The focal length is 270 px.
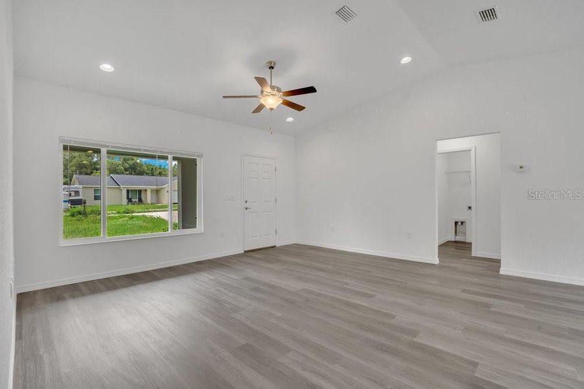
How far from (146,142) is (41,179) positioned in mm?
1531

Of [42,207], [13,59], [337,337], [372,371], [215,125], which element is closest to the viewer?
[372,371]

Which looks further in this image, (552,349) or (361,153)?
(361,153)

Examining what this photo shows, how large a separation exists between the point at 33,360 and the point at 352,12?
4.61 m

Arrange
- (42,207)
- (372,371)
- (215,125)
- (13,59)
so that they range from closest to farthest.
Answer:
(372,371) → (13,59) → (42,207) → (215,125)

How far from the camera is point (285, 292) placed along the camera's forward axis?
3693 mm

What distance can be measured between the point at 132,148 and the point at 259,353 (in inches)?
156

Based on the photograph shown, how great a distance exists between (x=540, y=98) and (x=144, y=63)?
574 cm

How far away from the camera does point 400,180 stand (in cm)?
551

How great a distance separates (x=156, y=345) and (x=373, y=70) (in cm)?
484

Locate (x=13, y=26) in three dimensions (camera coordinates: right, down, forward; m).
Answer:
(-2.84, -1.72, 2.81)

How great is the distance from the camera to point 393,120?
5594mm

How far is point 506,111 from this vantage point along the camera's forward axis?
4398 mm

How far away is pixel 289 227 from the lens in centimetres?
735

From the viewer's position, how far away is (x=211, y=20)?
3090 millimetres

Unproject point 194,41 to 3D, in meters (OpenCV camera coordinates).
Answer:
(-1.20, -1.88, 3.39)

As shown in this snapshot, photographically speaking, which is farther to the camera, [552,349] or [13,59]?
[13,59]

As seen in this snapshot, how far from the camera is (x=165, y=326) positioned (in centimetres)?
276

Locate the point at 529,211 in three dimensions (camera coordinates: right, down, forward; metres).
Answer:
(3.68, 0.26, 4.26)

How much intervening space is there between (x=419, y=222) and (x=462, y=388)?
12.2 feet

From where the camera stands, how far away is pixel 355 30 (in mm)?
3594

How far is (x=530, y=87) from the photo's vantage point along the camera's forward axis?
421 cm

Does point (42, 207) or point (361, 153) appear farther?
point (361, 153)
